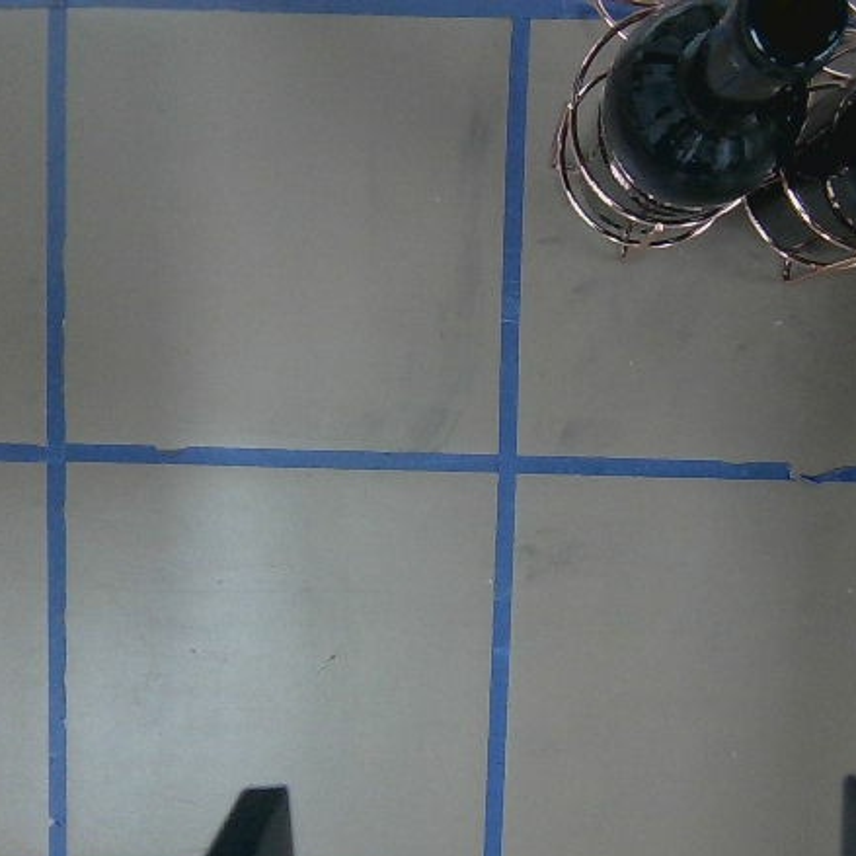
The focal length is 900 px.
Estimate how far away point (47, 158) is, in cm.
47.4
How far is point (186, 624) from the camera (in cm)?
49.5
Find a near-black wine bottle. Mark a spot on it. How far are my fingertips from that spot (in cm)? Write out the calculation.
Where the fingertips would meet: pixel (561, 801), depth: about 16.0 cm
Near-black wine bottle: pixel (704, 98), depth: about 28.1 cm
Forward = object depth - fingertip depth = 28.1 - 16.0 = 12.1 cm
Right of the fingertips: about 5.3 cm
Down from the fingertips: about -17.4 cm
Total distance = sqrt(forward^2 + right^2 + down^2) = sqrt(12.1^2 + 5.3^2 + (-17.4)^2) = 21.8 cm
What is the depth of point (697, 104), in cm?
28.8
